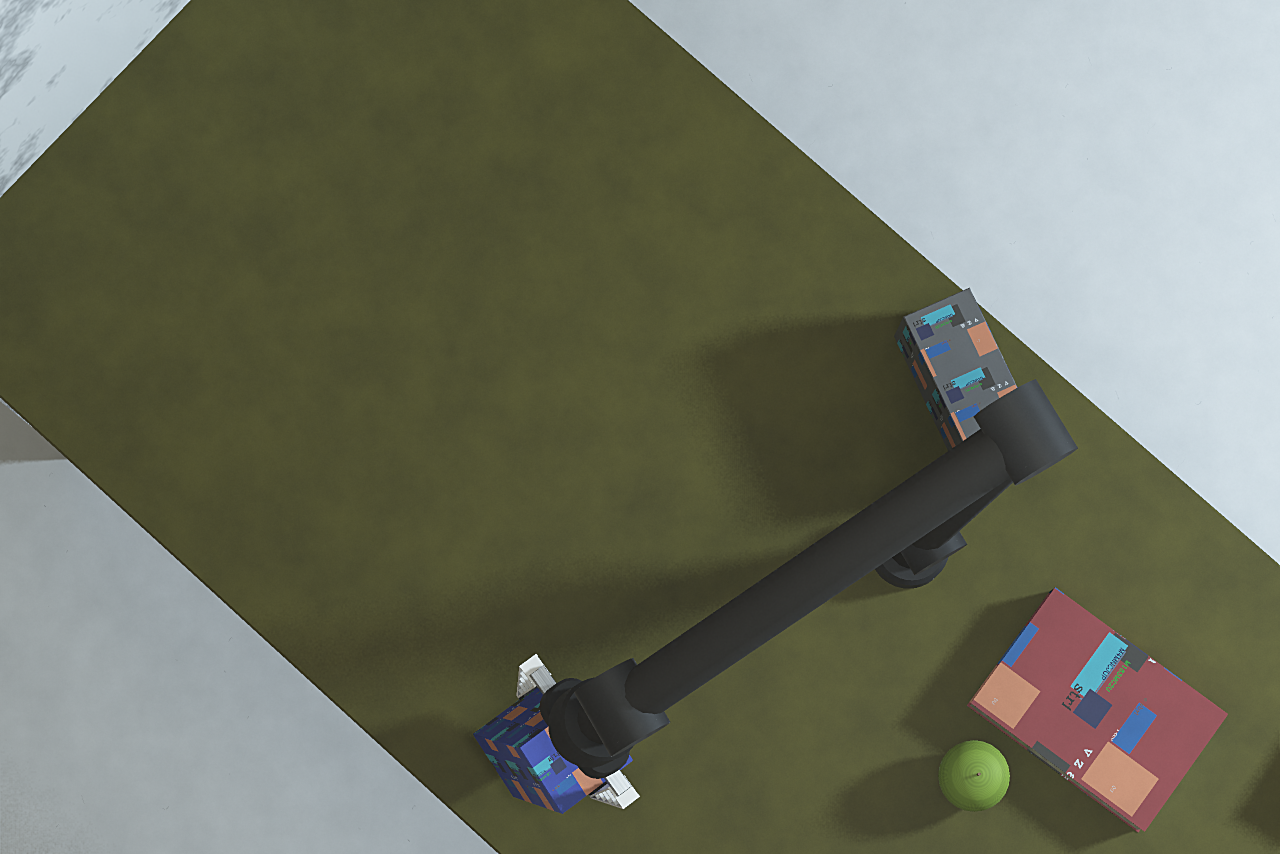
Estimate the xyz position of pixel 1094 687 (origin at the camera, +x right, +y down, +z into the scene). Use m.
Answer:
(0.400, 0.229, 2.500)

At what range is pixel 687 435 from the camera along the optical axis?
256.7 cm

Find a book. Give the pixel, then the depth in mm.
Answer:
(1097, 710), 2497 mm

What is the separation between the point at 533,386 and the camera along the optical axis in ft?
8.442

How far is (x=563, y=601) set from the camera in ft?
8.337

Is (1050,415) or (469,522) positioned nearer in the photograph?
(1050,415)

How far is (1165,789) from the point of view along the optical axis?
8.154 feet

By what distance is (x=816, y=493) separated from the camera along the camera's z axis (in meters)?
2.559

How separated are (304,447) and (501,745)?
1.158ft

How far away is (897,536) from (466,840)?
1435mm

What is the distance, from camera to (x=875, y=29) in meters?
3.531

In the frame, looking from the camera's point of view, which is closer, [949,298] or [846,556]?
[846,556]

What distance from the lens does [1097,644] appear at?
2.506 m

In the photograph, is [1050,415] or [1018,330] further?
[1018,330]

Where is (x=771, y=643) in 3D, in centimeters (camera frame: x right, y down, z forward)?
(11.7, 19.3, 253.6)

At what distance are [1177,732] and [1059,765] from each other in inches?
4.27

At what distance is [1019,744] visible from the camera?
2522 millimetres

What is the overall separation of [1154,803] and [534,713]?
551 mm
